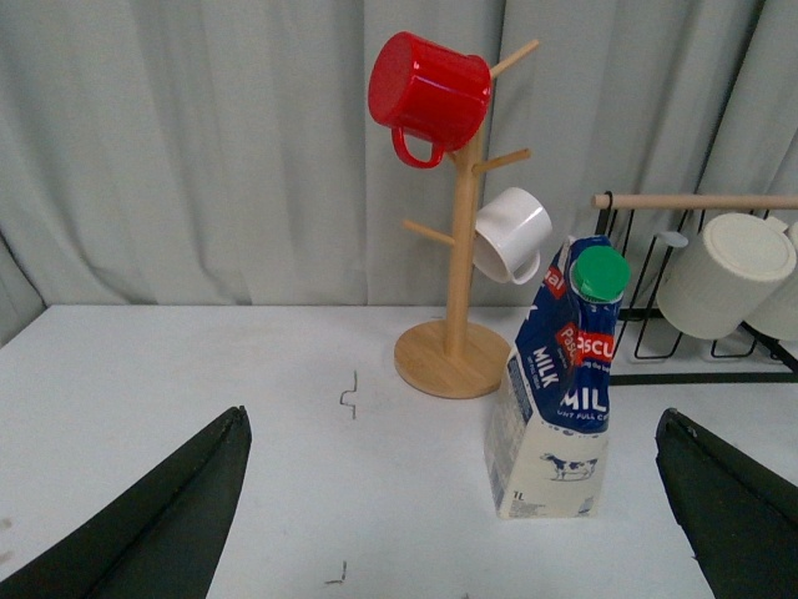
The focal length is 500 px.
**In this wrist-cam shot, should you move up or down to point straight at the milk carton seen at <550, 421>? Answer in a sentence.**
Go down to aim at the milk carton.

**You're trying to reach the green cap. Move left or right? Answer in a sentence.**
That's right.

**Please find the distance between the white mug seen at <730, 268> and the gripper's fingertips. Roughly is fine. Tell me briefly.**
Estimated at 40cm.

**How far away from the fingertips is the cup seen at <514, 224>? Roughly is fine. Tell me briefly.**
My estimate: 37cm.

